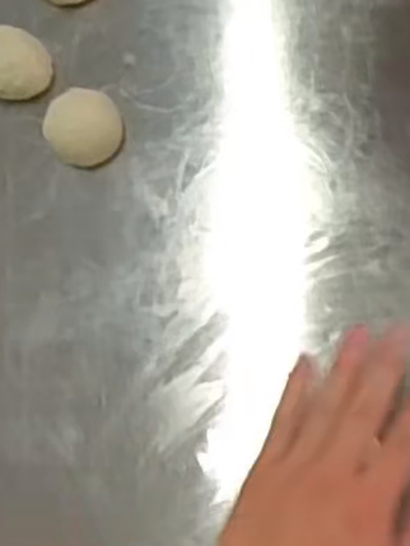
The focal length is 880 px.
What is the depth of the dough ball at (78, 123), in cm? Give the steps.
Opposite edges: (42, 128), (124, 128)
Physical size: about 5.2 cm
Size in pixels = 124 - 42 = 82 px
Distance = focal length * physical size / size in pixels = 880 * 5.2 / 82 = 55.8 cm
